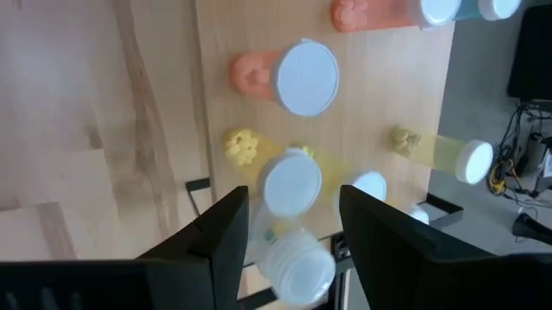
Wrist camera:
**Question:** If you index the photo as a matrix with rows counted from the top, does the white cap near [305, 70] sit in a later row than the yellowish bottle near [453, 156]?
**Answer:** no

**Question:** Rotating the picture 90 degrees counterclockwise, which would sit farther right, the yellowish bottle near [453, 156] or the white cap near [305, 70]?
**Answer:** the yellowish bottle

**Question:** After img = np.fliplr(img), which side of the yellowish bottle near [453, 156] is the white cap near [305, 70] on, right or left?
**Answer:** right

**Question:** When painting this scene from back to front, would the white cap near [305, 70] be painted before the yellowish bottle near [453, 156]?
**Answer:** no

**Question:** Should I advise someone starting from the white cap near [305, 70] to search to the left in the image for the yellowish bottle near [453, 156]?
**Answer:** no

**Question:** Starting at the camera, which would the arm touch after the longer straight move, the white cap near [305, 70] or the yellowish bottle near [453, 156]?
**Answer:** the yellowish bottle

